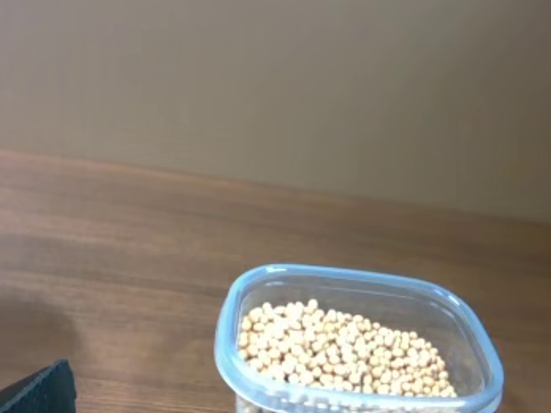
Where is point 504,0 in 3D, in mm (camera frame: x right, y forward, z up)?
(250, 536, 225)

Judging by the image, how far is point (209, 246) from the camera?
19.47 inches

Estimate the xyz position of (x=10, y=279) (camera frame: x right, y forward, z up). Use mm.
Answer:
(-202, 412, -56)

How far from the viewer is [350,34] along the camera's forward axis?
558 millimetres

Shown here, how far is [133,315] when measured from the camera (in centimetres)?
39.3

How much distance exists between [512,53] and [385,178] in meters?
0.206

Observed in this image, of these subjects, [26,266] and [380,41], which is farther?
[380,41]

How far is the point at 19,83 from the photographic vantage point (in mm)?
593

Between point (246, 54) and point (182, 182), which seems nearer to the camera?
point (246, 54)

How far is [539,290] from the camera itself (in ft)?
1.649

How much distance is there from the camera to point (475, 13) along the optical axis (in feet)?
1.782

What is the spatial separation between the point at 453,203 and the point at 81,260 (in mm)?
446

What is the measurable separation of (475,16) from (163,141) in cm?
38.2

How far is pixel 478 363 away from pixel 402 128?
366mm

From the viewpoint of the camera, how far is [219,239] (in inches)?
19.93

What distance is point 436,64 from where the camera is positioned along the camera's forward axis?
0.570 meters

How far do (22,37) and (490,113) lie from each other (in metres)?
0.530

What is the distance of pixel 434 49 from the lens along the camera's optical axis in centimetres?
56.2

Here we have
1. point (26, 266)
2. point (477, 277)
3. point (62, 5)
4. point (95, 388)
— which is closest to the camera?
point (95, 388)

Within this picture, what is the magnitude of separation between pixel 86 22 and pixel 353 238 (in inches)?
14.33

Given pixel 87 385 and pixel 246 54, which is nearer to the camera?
pixel 87 385

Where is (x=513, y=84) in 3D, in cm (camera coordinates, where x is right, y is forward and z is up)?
(28.0, 57.8, 14.3)

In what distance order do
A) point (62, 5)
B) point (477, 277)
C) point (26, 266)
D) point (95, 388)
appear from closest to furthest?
point (95, 388) → point (26, 266) → point (477, 277) → point (62, 5)
